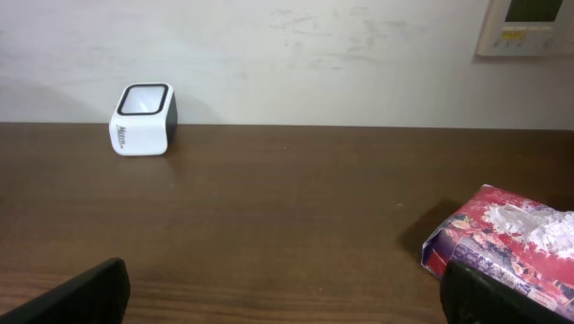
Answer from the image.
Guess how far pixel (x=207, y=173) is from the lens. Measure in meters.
It's roughly 0.470 meters from the lens.

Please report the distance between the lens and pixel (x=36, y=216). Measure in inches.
Somewhere near 14.9 inches.

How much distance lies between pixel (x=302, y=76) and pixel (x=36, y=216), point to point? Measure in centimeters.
I get 45.7 centimeters.

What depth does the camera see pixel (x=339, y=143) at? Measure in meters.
Around 0.558 meters.

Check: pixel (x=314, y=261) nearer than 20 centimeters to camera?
Nope

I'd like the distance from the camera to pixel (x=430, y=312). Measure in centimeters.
I'd estimate 27.2 centimeters.

